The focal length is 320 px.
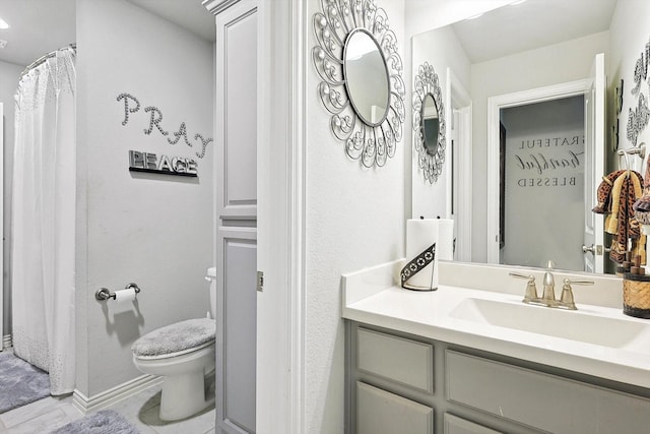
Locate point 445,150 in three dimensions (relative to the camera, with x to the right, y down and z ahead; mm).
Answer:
(561, -308, 1481)

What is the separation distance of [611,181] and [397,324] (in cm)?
86

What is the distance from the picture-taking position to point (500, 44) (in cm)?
130

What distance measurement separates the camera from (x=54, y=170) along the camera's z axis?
2014 mm

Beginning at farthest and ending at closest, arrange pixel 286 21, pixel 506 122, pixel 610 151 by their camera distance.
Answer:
pixel 506 122, pixel 610 151, pixel 286 21

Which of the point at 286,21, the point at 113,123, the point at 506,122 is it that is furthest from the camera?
the point at 113,123

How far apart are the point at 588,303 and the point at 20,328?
346 centimetres

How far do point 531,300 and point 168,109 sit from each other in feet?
7.73

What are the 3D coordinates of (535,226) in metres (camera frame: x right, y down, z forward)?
(0.82, 0.04, 1.24)

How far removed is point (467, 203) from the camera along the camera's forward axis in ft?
4.63

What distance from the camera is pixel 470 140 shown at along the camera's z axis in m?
1.40

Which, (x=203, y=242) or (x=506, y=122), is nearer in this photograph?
(x=506, y=122)

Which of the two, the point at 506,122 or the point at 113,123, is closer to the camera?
the point at 506,122

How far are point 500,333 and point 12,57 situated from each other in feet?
12.8

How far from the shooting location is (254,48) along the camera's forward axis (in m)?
1.32

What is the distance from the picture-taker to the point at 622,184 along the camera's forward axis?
1011mm

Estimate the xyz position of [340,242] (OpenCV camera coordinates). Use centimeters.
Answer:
(5, 9, 110)

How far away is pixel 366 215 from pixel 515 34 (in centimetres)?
94

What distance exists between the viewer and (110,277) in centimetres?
190

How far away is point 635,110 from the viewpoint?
1.01 metres

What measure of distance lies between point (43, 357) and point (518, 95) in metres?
3.25

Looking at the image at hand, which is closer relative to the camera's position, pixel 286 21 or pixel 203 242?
pixel 286 21

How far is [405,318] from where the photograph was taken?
0.97 metres
